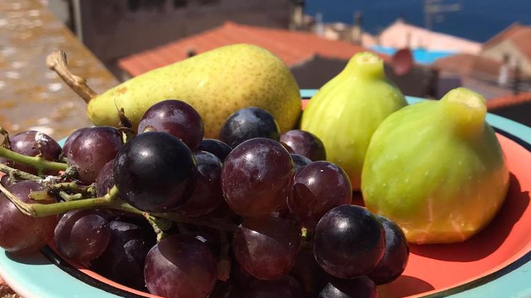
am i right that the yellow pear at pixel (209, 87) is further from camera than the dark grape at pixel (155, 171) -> yes
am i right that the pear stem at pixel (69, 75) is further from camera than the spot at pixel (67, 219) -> yes
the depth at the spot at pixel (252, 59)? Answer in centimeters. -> 34.4 cm
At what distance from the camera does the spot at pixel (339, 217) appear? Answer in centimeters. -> 28.1 cm
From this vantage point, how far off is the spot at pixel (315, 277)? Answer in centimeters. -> 28.5 cm
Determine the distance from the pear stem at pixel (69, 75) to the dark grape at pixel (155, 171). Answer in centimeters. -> 7.2 cm
